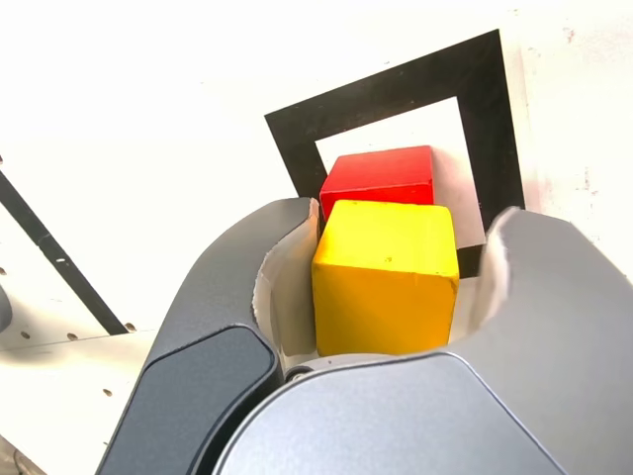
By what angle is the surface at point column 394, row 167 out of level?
90°
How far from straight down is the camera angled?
34°
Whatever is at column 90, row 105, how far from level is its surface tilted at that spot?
0°
